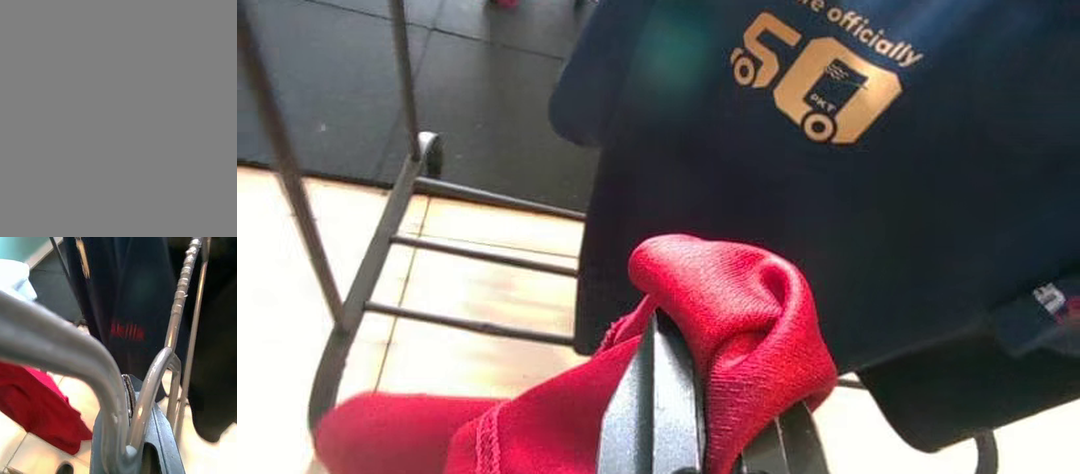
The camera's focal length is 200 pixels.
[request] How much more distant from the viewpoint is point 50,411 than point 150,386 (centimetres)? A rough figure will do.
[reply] roughly 52 centimetres
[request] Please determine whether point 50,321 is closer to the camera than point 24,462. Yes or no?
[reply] yes
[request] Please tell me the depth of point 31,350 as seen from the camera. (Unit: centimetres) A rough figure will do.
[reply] roughly 5 centimetres
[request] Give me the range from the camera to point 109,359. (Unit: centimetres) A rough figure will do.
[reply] roughly 6 centimetres
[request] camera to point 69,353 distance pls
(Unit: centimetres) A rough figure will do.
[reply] roughly 6 centimetres
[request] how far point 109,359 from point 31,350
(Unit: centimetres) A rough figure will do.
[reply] roughly 2 centimetres
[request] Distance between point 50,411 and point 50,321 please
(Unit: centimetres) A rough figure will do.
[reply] roughly 59 centimetres
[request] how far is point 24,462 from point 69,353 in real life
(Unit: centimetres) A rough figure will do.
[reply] roughly 98 centimetres
